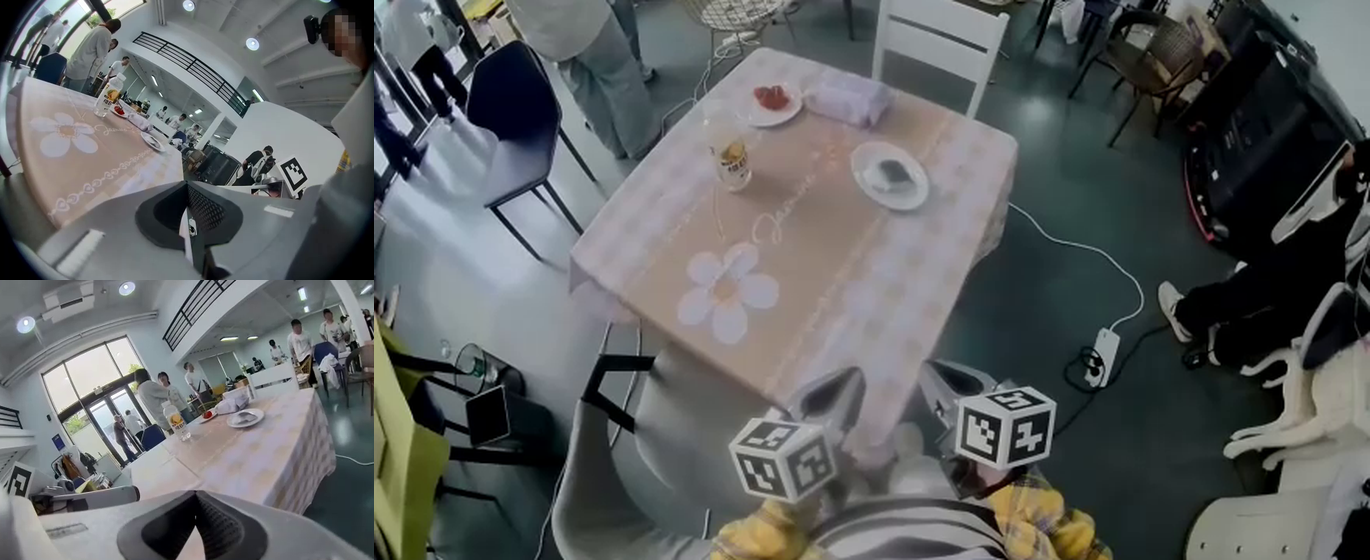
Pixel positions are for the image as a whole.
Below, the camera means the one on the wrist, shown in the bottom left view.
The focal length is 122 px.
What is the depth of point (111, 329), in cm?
305.1
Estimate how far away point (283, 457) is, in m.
0.19
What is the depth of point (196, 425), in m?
0.69
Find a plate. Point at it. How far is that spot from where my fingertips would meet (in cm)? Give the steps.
Where the fingertips would meet: pixel (189, 486), depth ≈ 10.7 cm
Plate: pixel (257, 414), depth ≈ 38.4 cm
Ahead = object depth − fingertip depth = 38.4 − 10.7 = 27.7 cm
Right of the fingertips ≈ 21.2 cm
Down from the fingertips ≈ -10.0 cm
Distance = √(ahead² + right² + down²) = √(27.7² + 21.2² + (-10.0)²) = 36.3 cm
